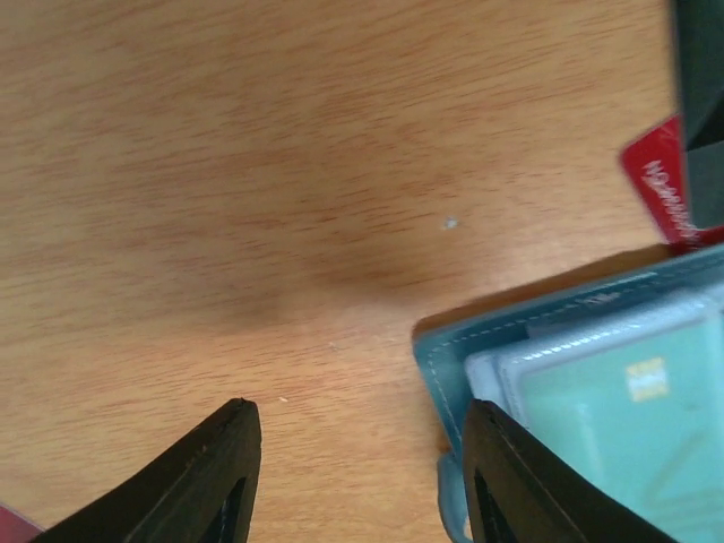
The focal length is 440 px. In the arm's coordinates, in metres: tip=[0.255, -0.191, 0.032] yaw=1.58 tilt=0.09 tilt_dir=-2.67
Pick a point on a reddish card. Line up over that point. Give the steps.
Reddish card: at (652, 158)
Where the gripper would land: (366, 360)
Gap right in the image: about 0.061 m
Gap up in the image: about 0.054 m
Image right, in the arm's axes = (cos(yaw), sin(yaw)) = (cos(1.58), sin(1.58)) = (-0.009, 1.000)
Image up, in the arm's axes = (-sin(yaw), cos(yaw)) = (-1.000, -0.009)
Move = gap right * image right + gap up * image up = 0.061 * (-0.009, 1.000) + 0.054 * (-1.000, -0.009) = (-0.055, 0.061) m
Target = tip + move = (0.255, -0.191) + (-0.055, 0.061) = (0.200, -0.130) m
Distance to move = sqrt((-0.055)^2 + 0.061^2) = 0.082 m
Already lined up (within 0.02 m)? 0.082 >= 0.02, so no
